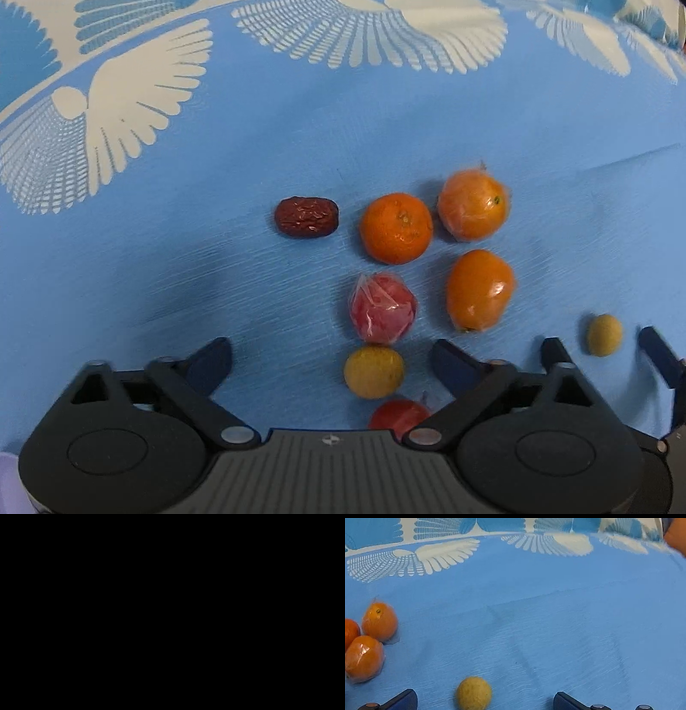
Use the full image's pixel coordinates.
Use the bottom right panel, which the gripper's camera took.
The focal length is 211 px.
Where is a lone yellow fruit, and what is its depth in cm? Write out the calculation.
Pixel: (473, 696)
Opposite edges: (458, 686), (488, 706)
Size in the image = √((488 - 458)² + (706 - 686)²) = 36 px
Physical size ≈ 2.5 cm
Distance = focal length × physical size / size in the image = 211 × 2.5 / 36 = 14.7 cm
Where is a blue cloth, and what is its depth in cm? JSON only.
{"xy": [544, 637], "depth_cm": 19.7}
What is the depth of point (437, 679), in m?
0.161
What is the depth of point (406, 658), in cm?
17.8
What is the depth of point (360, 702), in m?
0.143
